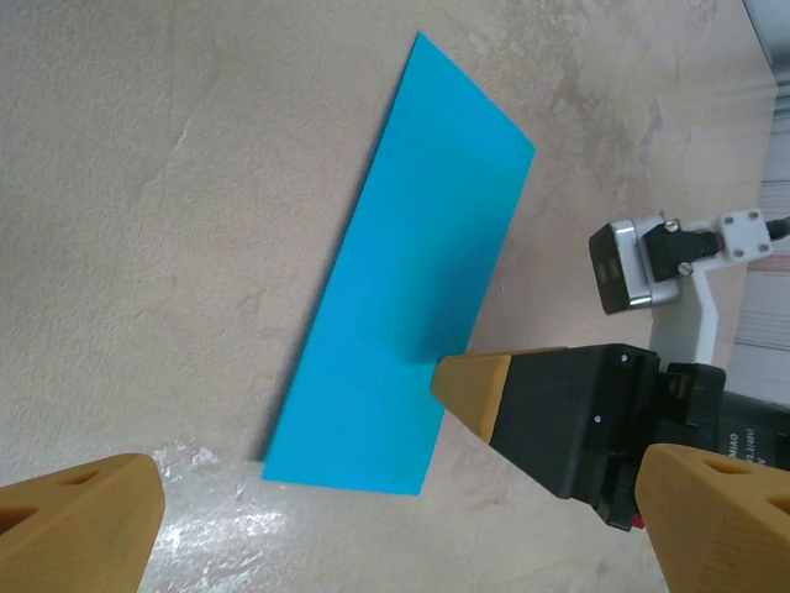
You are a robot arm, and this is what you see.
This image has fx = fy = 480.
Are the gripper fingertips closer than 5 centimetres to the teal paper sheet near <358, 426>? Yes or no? no
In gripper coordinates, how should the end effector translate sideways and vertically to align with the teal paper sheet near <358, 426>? 1.5 centimetres left and 7.3 centimetres down
